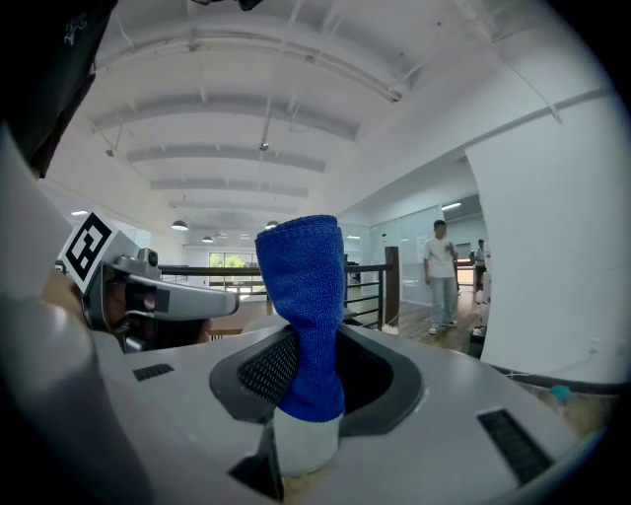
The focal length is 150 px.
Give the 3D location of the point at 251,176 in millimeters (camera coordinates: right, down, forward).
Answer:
(-1956, -2291, 4073)

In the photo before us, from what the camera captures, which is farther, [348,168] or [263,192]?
[263,192]

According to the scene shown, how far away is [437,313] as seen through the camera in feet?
5.971

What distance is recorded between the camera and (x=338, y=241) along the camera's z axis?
3.85 inches

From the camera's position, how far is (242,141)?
9.134 ft

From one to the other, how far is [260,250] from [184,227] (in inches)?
209.03

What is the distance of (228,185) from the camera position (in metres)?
4.235

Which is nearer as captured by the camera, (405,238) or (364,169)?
(364,169)

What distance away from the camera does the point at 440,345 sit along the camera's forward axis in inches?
51.98

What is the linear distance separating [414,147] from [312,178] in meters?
3.335

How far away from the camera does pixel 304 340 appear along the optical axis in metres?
0.094

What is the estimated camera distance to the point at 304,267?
91 millimetres

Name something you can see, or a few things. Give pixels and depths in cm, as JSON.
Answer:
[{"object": "blue cloth", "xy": [306, 302], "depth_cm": 9.1}]

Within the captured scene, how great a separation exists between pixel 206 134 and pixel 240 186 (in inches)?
82.87

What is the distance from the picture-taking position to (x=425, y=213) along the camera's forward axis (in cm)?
317.0

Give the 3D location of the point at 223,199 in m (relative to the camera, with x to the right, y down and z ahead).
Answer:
(-3.422, -1.900, 4.841)

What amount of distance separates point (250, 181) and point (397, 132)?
14.203ft

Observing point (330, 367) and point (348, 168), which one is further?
point (348, 168)
